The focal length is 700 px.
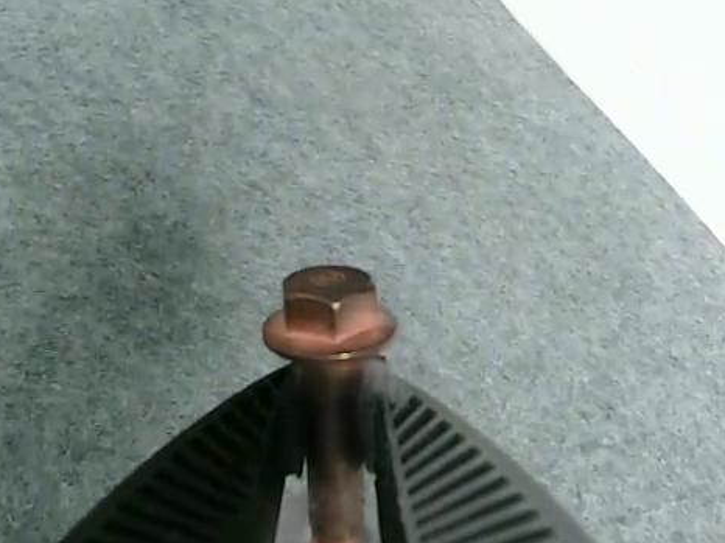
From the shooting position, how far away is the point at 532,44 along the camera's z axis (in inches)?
21.32

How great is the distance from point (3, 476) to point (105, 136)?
0.583 ft

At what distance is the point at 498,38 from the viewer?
0.530 meters

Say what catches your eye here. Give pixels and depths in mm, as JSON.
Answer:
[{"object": "bolt", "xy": [332, 325], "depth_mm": 107}]

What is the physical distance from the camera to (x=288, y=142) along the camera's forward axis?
40.3 centimetres

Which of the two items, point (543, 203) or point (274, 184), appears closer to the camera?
point (274, 184)

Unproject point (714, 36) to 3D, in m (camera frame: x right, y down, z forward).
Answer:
(0.228, -0.152, 0.458)

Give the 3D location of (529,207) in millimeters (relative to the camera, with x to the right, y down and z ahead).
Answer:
(105, -40, 440)

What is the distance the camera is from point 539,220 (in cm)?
43.7

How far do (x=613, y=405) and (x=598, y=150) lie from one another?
19.9 centimetres

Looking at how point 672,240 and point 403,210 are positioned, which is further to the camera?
point 672,240

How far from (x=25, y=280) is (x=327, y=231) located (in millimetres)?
149

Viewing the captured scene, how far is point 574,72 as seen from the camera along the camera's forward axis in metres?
0.546

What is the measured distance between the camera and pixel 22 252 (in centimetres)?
31.4

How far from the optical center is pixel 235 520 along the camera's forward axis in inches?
3.63

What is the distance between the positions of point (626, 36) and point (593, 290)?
8.03 inches

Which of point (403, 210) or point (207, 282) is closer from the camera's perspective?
point (207, 282)

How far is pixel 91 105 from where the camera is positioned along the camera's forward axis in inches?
14.58
